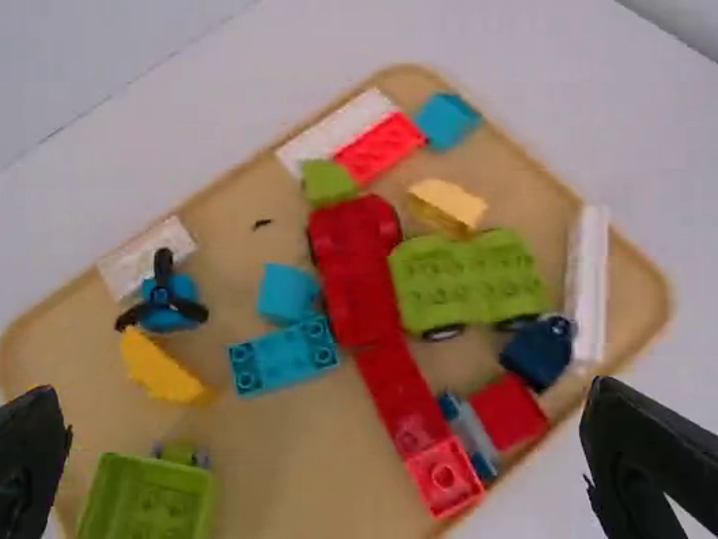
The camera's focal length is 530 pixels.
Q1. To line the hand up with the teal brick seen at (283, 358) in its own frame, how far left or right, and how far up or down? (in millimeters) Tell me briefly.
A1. Move 23 mm left and 145 mm down.

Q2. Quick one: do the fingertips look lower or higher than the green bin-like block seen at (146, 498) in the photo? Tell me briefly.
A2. The fingertips are higher in the photo.

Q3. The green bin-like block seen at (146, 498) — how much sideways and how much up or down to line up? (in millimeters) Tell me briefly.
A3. 97 mm left and 196 mm down, then it's aligned.

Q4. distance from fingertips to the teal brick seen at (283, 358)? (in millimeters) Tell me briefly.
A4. About 233 mm.

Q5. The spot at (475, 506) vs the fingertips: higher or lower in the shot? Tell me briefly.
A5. The spot at (475, 506) is lower in the shot.

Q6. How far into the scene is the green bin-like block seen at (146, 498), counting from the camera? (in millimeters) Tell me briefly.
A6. 293 mm.

